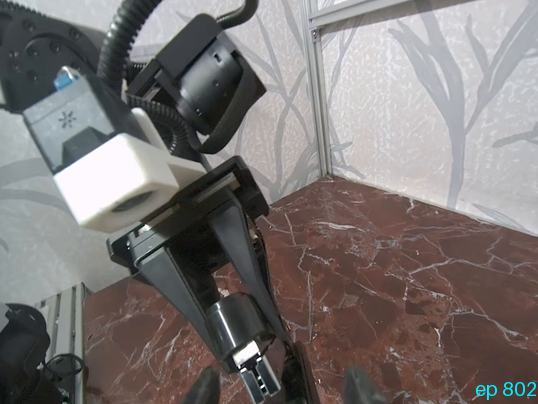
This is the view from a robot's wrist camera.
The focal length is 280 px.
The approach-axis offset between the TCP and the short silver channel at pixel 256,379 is 2.7cm.
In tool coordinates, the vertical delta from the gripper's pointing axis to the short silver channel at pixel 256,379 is 3.9cm down.
